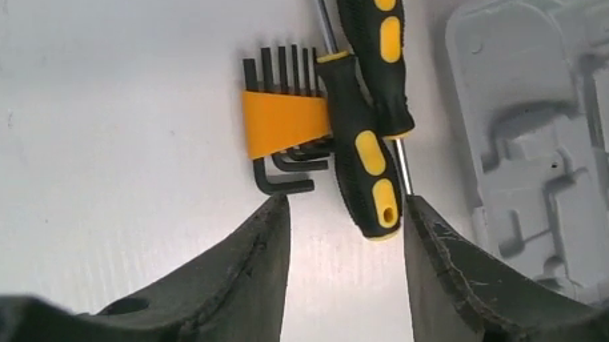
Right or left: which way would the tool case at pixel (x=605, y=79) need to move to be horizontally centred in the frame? left
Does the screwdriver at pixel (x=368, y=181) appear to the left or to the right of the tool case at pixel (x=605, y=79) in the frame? left
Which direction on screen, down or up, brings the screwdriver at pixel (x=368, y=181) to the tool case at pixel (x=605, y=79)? up
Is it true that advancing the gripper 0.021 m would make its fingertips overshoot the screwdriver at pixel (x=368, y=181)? no
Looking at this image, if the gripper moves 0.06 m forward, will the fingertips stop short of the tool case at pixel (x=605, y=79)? yes
